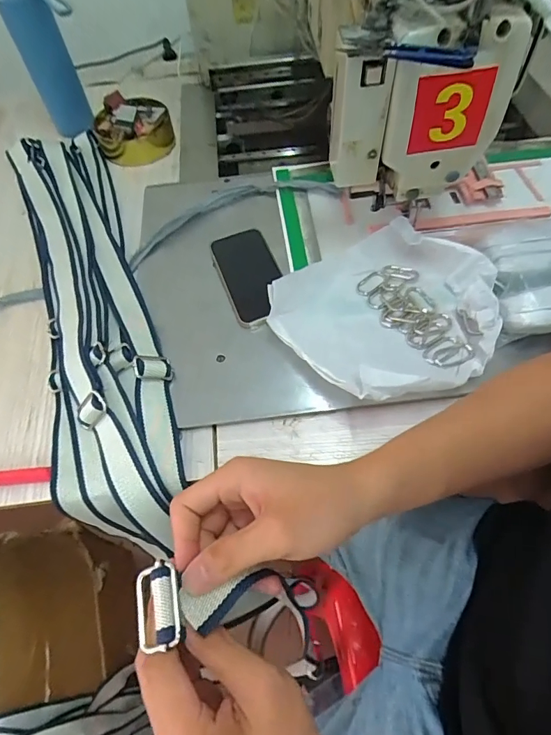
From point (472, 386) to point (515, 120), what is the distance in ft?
1.624

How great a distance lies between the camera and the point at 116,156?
67.9cm

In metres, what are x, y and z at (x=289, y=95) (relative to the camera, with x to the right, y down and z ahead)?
(0.024, -0.450, 0.709)

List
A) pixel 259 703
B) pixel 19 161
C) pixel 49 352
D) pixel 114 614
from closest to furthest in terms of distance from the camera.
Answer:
1. pixel 259 703
2. pixel 49 352
3. pixel 19 161
4. pixel 114 614

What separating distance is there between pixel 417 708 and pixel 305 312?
0.403m

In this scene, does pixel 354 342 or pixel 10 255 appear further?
pixel 10 255

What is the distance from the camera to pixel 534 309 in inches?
17.82

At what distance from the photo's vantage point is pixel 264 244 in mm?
554

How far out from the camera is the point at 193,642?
25.8 cm

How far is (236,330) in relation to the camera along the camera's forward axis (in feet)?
1.666

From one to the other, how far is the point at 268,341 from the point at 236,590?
27.9 centimetres

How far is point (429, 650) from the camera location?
1.348ft

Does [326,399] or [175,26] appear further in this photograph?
[175,26]

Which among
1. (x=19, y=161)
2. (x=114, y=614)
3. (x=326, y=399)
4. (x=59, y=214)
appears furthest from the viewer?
(x=114, y=614)

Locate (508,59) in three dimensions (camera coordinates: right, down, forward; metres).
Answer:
(0.199, -0.263, 0.367)

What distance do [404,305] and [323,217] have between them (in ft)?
0.563

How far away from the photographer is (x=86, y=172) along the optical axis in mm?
663

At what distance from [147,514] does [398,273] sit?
1.293 ft

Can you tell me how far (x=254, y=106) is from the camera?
73.9cm

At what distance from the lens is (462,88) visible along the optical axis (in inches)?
14.68

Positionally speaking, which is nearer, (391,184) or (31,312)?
(391,184)

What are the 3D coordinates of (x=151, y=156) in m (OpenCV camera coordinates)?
(-0.199, -0.338, 0.688)

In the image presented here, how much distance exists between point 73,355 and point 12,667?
535 mm
